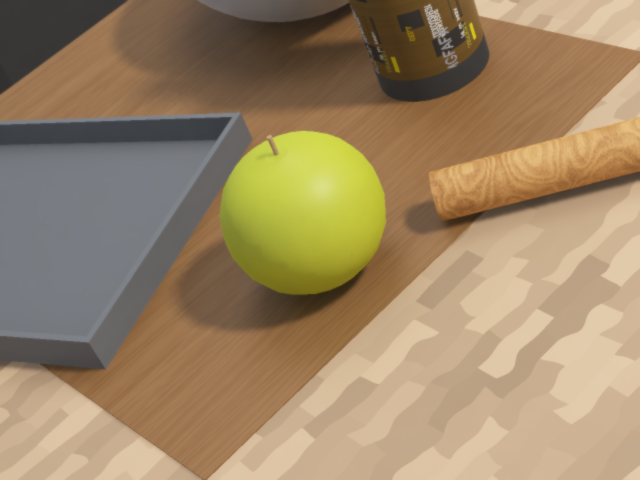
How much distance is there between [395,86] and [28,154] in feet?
0.82

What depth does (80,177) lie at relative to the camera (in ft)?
2.54

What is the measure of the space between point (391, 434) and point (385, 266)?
0.351 ft

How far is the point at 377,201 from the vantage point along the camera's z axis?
1.954ft

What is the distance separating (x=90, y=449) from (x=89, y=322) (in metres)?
0.09

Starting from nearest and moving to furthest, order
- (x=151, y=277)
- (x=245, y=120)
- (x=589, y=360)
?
(x=589, y=360) → (x=151, y=277) → (x=245, y=120)

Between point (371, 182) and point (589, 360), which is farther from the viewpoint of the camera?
point (371, 182)

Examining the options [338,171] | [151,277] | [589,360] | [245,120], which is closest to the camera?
[589,360]

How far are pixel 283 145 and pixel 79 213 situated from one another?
19.5cm

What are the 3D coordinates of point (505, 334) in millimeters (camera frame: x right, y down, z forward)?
(82, 42, 562)

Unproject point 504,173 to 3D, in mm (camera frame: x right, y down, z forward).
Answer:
(88, -32, 608)

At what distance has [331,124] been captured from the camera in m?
0.73

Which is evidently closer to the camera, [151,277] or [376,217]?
[376,217]

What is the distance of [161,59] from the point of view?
2.819 ft

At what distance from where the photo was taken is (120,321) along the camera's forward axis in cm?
64.3

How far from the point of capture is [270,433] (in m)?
0.56

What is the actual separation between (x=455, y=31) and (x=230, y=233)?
0.19 m

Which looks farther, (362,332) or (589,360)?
(362,332)

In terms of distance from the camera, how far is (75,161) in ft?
2.59

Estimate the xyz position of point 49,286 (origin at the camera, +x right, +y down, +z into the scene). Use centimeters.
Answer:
(-14.8, 2.5, 69.8)

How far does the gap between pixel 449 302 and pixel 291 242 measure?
79 mm

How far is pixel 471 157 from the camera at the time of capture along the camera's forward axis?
26.15 inches

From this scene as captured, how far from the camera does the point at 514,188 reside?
1.997ft
